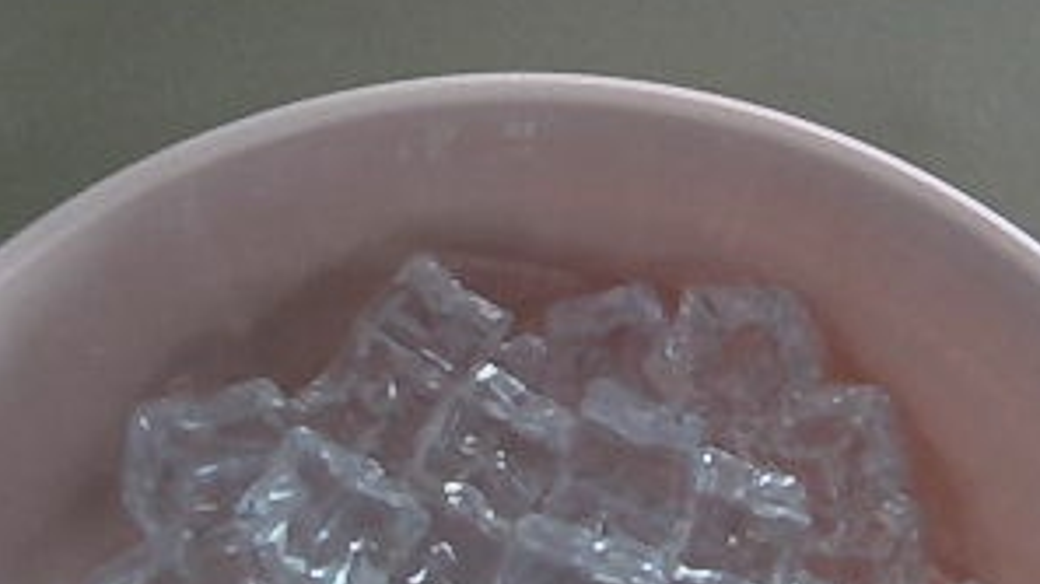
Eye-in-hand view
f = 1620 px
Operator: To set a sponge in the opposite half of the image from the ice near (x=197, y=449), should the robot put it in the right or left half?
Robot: right
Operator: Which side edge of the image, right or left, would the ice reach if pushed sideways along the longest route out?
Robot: right
